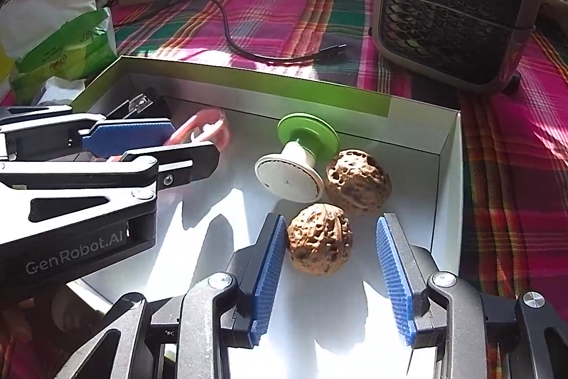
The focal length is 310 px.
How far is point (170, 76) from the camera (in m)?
0.19
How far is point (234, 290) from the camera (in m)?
0.07
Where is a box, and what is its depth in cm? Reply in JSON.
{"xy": [331, 360], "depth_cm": 10.3}
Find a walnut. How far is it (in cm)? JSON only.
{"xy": [318, 234], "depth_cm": 11.8}
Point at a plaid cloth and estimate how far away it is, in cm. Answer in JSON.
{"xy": [567, 216], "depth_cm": 14.4}
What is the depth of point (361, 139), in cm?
17.9
